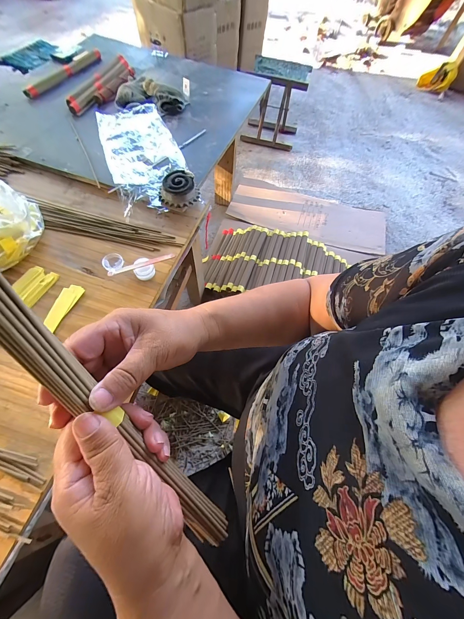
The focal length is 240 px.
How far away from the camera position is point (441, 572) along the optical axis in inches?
4.15

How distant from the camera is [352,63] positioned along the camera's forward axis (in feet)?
6.16

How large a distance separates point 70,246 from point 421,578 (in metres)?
0.61

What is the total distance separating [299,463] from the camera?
18.9cm

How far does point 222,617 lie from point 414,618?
13.8 centimetres

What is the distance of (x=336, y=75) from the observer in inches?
68.41

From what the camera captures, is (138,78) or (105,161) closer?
(105,161)

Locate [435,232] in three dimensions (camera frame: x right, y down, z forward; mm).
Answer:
(976, -368, 1155)

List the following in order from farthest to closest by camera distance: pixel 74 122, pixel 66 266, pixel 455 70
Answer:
pixel 455 70, pixel 74 122, pixel 66 266

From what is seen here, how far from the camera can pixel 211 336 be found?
0.773 ft

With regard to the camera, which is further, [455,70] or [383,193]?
[455,70]

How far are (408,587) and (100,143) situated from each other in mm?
815

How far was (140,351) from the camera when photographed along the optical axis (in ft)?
0.59

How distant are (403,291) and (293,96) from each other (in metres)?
1.90

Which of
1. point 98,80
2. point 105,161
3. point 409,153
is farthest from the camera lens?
point 409,153

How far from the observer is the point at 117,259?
1.550ft

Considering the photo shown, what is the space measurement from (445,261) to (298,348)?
0.15 meters

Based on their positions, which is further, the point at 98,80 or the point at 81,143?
the point at 98,80

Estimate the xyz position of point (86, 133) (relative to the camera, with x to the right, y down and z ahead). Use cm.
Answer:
(-36.9, -44.6, 61.3)

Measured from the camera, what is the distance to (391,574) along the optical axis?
116mm

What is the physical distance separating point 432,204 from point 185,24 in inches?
61.98

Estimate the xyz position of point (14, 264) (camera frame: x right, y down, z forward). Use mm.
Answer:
(-397, -82, 441)

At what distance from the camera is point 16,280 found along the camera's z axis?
439 millimetres
